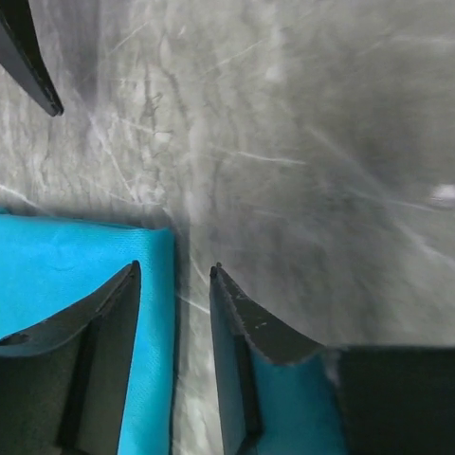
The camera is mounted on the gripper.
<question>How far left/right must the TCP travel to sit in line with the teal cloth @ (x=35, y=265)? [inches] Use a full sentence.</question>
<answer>The left/right gap between the gripper fingers and the teal cloth @ (x=35, y=265) measures 3.6in left.</answer>
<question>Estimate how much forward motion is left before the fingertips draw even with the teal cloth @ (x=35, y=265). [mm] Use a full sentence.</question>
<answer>The axial distance from the jaws to the teal cloth @ (x=35, y=265) is 48mm.</answer>
